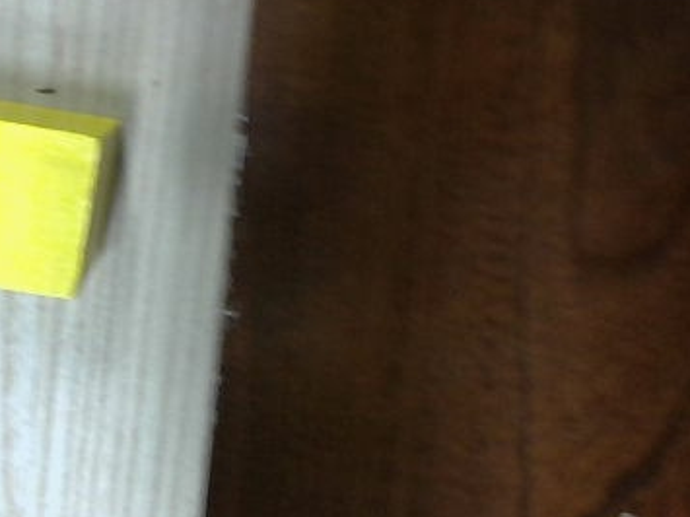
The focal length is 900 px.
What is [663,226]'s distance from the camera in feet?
0.81

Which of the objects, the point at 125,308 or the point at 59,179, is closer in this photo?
the point at 59,179

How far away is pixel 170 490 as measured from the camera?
338 millimetres

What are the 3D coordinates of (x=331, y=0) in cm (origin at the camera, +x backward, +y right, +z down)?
(-21.7, -0.3, -6.3)

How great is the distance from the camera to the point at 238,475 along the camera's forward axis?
24.5cm

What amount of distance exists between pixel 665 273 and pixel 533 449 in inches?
2.38

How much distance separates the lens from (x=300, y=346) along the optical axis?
0.24 meters

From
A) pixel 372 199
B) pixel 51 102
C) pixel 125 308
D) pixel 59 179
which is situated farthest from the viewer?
pixel 125 308

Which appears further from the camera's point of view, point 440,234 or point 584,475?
point 584,475

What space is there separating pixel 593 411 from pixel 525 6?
11.2 cm

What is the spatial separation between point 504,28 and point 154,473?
207 mm

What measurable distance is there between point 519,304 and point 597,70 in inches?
2.51

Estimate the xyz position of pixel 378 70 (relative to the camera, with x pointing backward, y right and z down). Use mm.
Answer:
(-224, 8, -47)

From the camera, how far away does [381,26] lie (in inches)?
8.71

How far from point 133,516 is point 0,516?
0.05 m

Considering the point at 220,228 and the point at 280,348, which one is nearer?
the point at 280,348

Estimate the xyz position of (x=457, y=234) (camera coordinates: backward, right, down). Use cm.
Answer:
(-23.8, 2.9, -0.6)

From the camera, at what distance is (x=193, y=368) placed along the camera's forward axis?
326mm

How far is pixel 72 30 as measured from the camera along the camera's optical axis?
0.29 meters

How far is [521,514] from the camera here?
263 millimetres

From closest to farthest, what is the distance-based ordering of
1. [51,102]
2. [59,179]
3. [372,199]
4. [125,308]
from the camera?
[372,199], [59,179], [51,102], [125,308]

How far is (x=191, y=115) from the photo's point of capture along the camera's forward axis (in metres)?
0.30

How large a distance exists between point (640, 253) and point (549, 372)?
0.04 m
